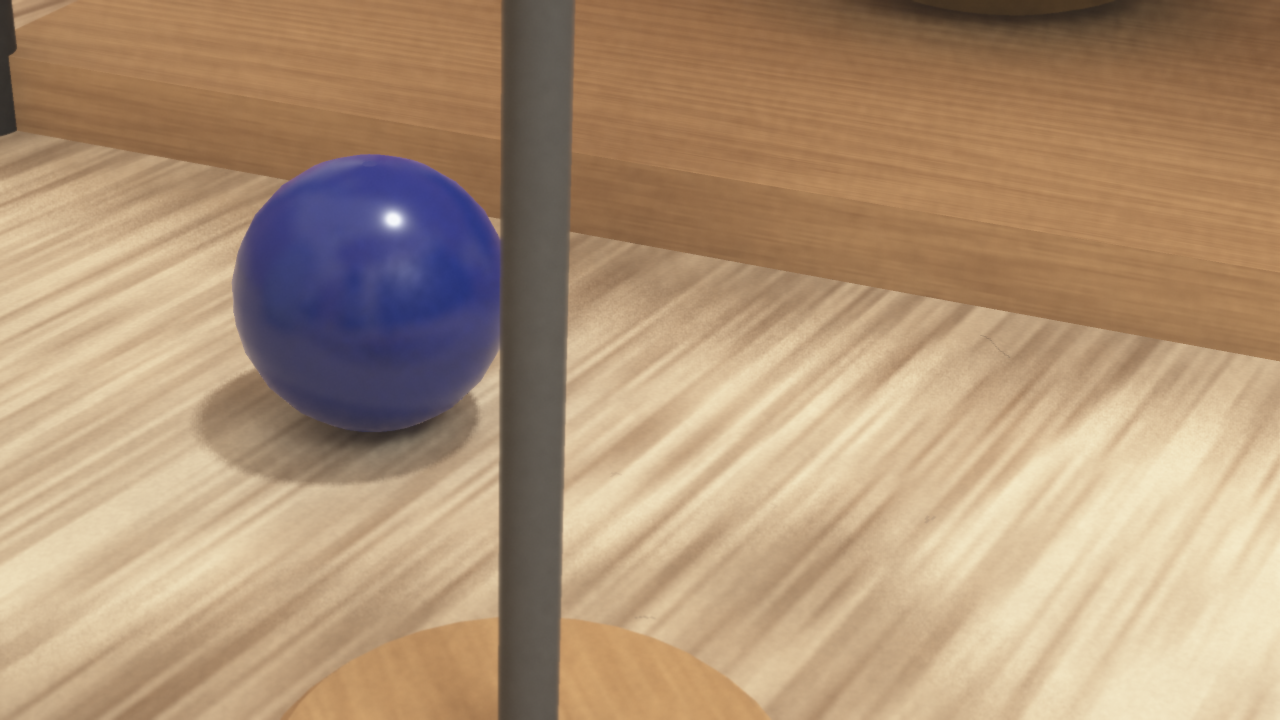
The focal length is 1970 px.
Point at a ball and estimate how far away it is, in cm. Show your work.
Location: (369, 292)
Edges: (366, 154), (366, 431)
Size in pixels = 431 − 154 = 277 px
Real size ≈ 3.9 cm
Depth = focal length × real size / size in pixels = 1970 × 3.9 / 277 = 27.7 cm
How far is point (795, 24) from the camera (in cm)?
41.8
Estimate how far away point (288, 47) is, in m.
0.392
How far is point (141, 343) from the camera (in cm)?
31.0
